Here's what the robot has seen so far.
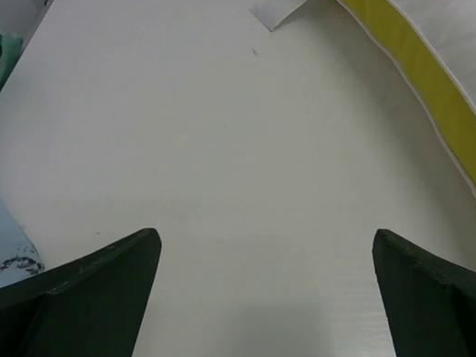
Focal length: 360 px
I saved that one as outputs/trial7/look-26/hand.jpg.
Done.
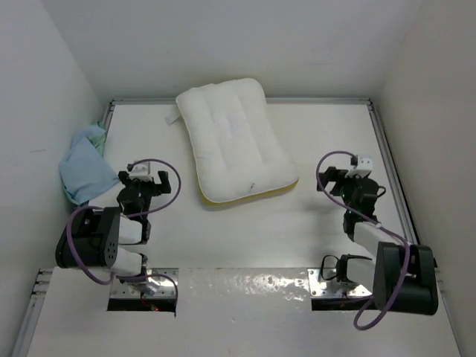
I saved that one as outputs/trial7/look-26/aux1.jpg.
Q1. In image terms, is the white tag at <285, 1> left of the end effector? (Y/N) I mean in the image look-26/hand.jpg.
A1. N

